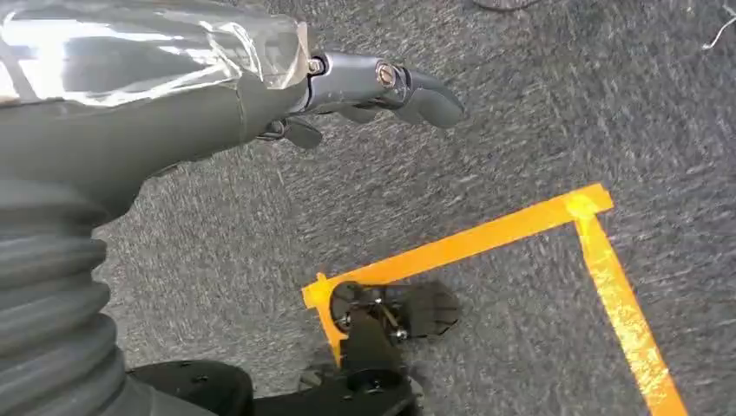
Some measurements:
Q1. Give me the range from the camera to the grey carpet @ (522, 104). Tell me briefly.
A1. I'd say 18.9 inches.

Q2. Which of the surface at (123, 253) and the surface at (463, 191) is at the greater distance from the camera? Tell me briefly.
A2. The surface at (123, 253).

Q3. From the camera, how far is the surface at (605, 64)? Tell me briefly.
A3. 17.9 inches or so.

Q4. Which object, the surface at (390, 30) or the surface at (656, 61), has more distance to the camera? Tell me briefly.
A4. The surface at (390, 30) is further.

Q5. Need depth of the surface at (648, 397) from the camera. Tell me briefly.
A5. 17.4 inches, roughly.

Q6. Give me the range from the camera to the surface at (404, 47). Tell me briefly.
A6. 20.5 inches, roughly.

Q7. Estimate the distance that separates the surface at (656, 61) and the grey carpet @ (522, 104). Tell me briefly.
A7. About 6.1 inches.

